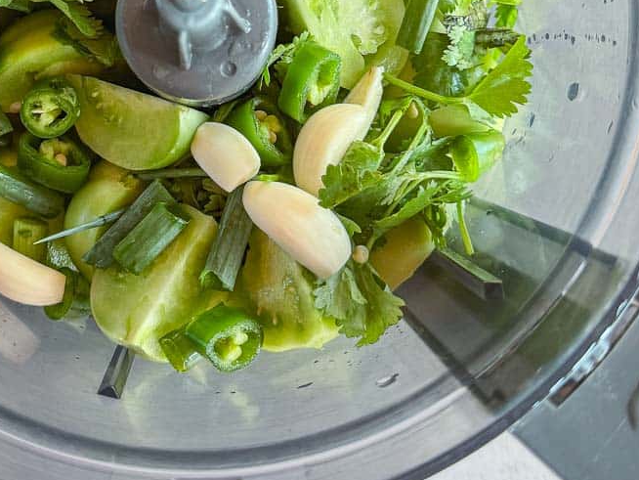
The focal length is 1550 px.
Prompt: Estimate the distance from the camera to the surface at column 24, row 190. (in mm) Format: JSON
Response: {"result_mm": 349}

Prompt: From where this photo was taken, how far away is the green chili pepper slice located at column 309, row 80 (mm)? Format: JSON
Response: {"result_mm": 329}

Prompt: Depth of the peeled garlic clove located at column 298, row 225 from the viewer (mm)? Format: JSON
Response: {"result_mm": 325}

